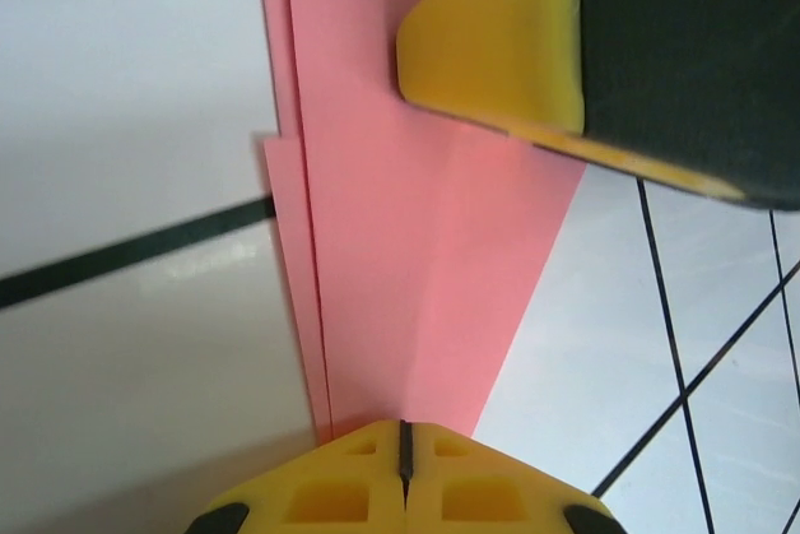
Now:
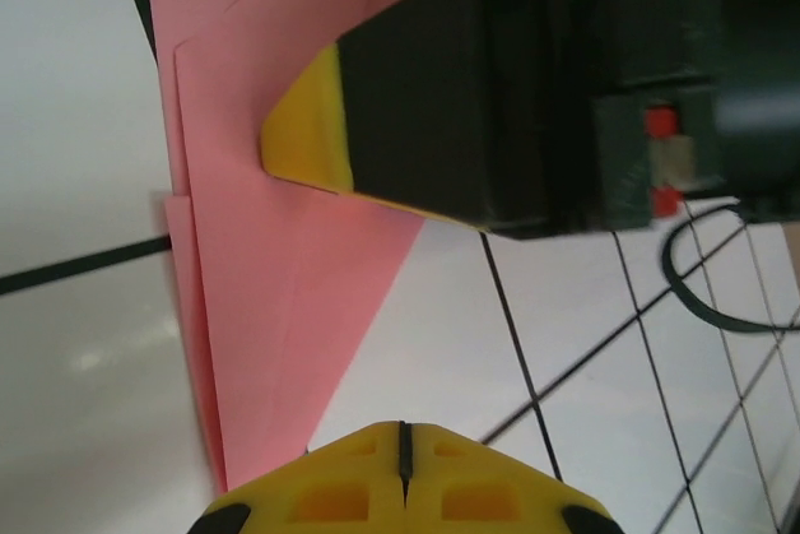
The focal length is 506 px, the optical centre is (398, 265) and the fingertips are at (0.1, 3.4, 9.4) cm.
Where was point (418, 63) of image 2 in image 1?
out of view
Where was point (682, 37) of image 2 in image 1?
out of view
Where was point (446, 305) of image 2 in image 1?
[602, 282]
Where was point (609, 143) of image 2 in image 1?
out of view
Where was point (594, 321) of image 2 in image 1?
[742, 294]
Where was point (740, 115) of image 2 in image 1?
out of view
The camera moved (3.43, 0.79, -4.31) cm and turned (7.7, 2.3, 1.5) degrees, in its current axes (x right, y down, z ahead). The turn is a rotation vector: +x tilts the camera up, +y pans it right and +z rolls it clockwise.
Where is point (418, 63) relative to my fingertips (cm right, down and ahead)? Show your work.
In image 1: out of view, so can't triangulate
Depth: about 11.4 cm
Right of the camera = (x - centre x) * depth / focal length = (418 - 398) * 11.4 / 506 = 0.5 cm
Down from the camera = (y - centre y) * depth / focal length = (63 - 265) * 11.4 / 506 = -4.6 cm
Offset = (right, down, depth) - fingertips = (0.5, -4.6, 11.4) - (0.1, 3.4, 9.4) = (0.4, -8.0, 2.0) cm
Between the fingers? no
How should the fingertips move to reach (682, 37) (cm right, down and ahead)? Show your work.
In image 1: out of view, so can't triangulate
Depth: about 8.6 cm
Right of the camera = (x - centre x) * depth / focal length = (682 - 398) * 8.6 / 506 = 4.8 cm
Down from the camera = (y - centre y) * depth / focal length = (37 - 265) * 8.6 / 506 = -3.9 cm
Offset = (right, down, depth) - fingertips = (4.8, -3.9, 8.6) - (0.1, 3.4, 9.4) = (4.7, -7.3, -0.8) cm
Between the fingers? no
